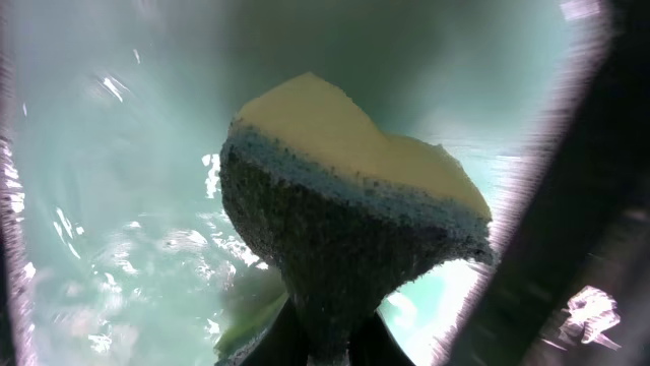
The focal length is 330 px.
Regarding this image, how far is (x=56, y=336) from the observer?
0.136 metres

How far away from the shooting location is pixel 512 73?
0.346 ft

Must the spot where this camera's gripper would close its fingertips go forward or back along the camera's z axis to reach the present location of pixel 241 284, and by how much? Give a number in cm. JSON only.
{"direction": "forward", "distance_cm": 3.5}

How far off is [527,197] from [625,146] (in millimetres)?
35

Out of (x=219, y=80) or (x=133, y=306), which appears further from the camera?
(x=133, y=306)

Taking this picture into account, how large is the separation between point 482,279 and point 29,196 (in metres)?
0.171

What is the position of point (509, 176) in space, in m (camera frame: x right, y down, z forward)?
(0.067, -0.003, 0.120)

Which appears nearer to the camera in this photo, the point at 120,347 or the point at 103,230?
the point at 103,230

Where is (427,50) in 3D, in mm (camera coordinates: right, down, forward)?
(31, -41, 101)

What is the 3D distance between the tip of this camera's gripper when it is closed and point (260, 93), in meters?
0.065

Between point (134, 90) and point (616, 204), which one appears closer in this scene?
point (134, 90)

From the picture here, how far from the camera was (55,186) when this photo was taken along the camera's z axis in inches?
4.34

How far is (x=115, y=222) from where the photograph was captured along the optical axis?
0.384 feet

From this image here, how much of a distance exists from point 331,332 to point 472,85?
0.282 ft

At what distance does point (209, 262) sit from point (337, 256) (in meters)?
0.074

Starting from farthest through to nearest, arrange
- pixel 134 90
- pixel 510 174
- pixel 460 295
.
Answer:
pixel 460 295 → pixel 510 174 → pixel 134 90

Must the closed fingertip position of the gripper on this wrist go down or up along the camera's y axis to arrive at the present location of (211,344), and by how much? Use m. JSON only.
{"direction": "down", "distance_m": 0.036}

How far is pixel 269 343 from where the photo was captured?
61mm

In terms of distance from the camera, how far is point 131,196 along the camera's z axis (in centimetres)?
11.4

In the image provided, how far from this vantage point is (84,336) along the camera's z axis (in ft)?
0.451

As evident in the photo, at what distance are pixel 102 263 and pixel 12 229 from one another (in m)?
0.030

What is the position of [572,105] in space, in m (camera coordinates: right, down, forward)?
(0.083, -0.026, 0.110)

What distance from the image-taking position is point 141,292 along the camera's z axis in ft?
0.426

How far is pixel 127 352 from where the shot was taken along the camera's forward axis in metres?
0.142

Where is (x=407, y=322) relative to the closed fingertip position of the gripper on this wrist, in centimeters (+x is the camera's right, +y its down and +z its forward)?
(3.6, 2.8, 4.9)

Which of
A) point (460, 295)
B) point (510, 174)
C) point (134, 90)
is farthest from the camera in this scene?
point (460, 295)

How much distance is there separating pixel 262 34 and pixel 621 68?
0.368 ft
